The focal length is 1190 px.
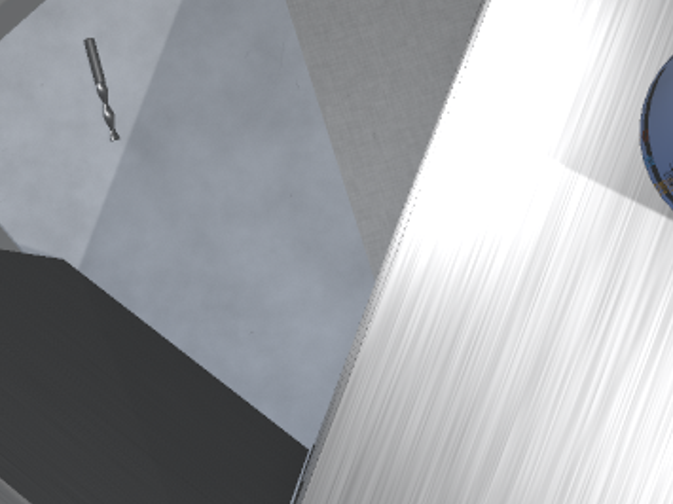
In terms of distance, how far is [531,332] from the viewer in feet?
1.20

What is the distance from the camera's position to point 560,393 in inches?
14.36

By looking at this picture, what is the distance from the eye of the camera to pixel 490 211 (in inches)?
14.47

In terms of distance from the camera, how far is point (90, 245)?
0.93 m

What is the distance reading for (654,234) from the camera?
0.37 m
